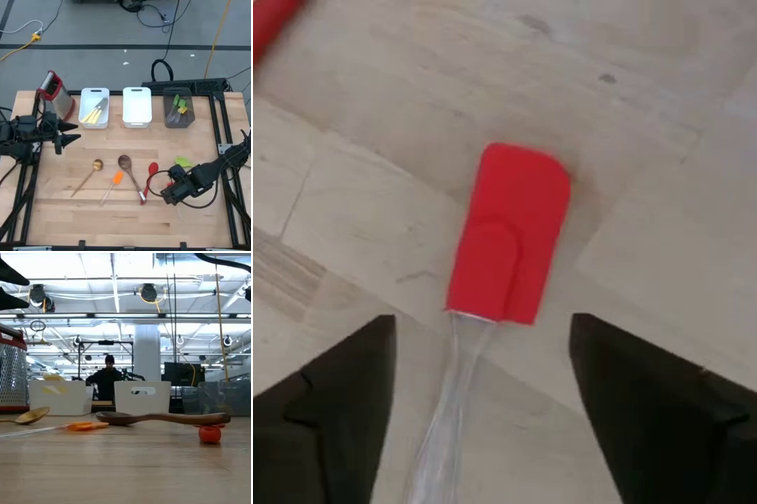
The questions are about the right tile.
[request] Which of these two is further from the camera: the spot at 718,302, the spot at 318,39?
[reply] the spot at 718,302
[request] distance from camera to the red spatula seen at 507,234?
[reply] 153 mm
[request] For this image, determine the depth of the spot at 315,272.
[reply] 165 mm
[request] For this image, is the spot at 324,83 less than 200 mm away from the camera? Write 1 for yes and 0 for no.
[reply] 1
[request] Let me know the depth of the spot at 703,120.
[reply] 153 mm
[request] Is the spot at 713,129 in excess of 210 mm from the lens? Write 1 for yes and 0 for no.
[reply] 0
